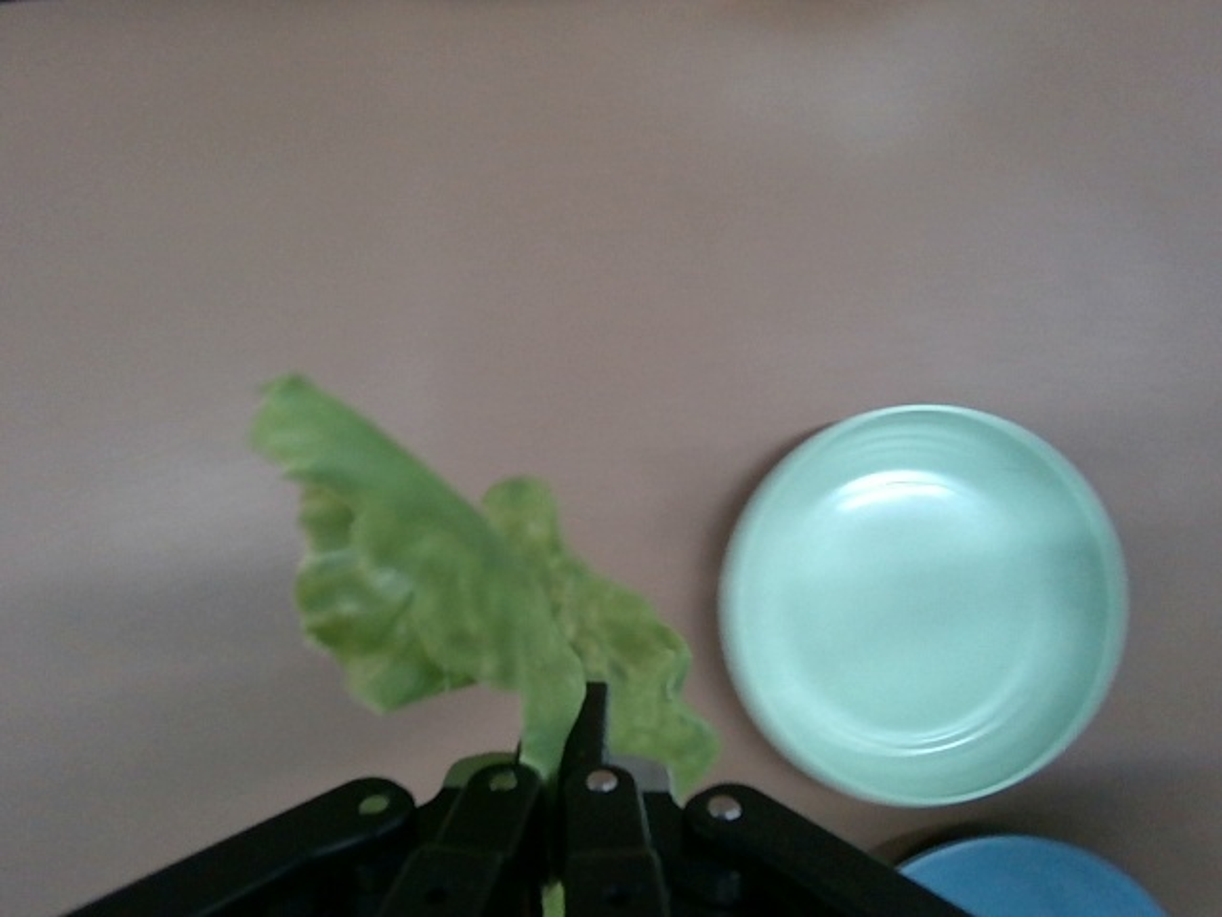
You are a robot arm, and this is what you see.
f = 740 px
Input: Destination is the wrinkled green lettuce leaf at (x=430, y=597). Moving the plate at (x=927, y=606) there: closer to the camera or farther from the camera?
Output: Closer
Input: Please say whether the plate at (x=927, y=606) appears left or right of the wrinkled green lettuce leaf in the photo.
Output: Right
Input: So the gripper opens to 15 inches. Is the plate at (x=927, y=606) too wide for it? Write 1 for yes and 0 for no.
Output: 0
